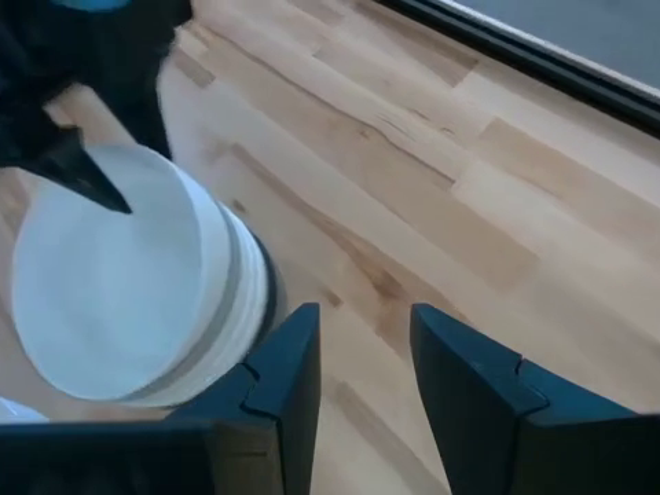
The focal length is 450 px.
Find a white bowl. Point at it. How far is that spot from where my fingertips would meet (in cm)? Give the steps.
Where the fingertips would meet: pixel (377, 321), depth ≈ 10.9 cm
White bowl: pixel (123, 274), depth ≈ 31.8 cm
Ahead = object depth - fingertip depth = 31.8 - 10.9 = 20.9 cm
Right of the fingertips ≈ -16.1 cm
Down from the fingertips ≈ 0.2 cm
Straight-line distance = sqrt(ahead^2 + right^2 + down^2) = sqrt(20.9^2 + (-16.1)^2 + 0.2^2) = 26.4 cm
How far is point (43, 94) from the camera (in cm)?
22.9
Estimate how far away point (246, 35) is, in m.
0.56
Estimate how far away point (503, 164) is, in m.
0.40
